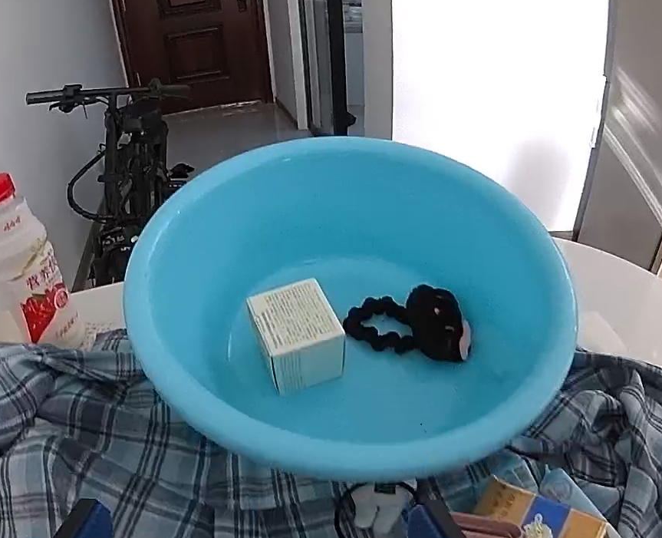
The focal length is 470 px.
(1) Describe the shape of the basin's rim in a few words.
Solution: Round, seen as an oval
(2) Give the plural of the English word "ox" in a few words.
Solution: The plural is "oxen"
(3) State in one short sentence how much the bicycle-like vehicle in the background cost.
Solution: The photo can't show what it cost.
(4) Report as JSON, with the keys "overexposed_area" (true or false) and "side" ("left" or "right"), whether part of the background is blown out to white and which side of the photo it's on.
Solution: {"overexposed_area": true, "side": "right"}
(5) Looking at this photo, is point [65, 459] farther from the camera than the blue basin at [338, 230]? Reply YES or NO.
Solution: NO
